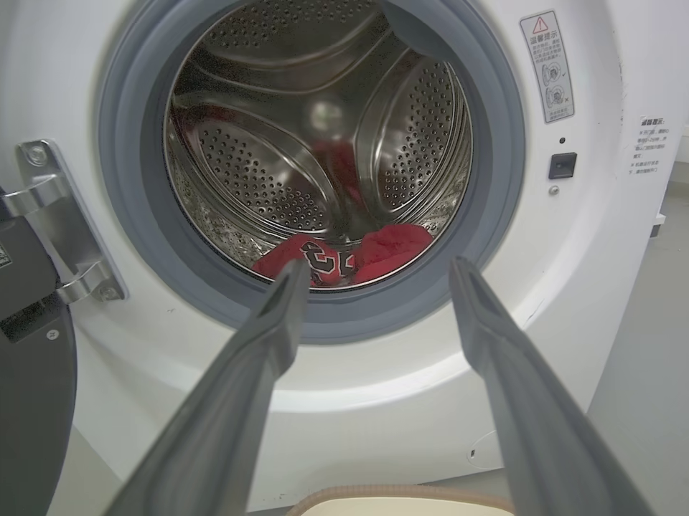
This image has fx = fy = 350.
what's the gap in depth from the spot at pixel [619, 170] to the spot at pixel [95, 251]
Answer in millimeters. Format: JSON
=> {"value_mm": 46}
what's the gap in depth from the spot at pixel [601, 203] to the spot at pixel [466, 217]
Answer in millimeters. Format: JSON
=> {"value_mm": 63}
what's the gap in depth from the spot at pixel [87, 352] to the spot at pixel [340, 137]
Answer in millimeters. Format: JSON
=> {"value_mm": 304}
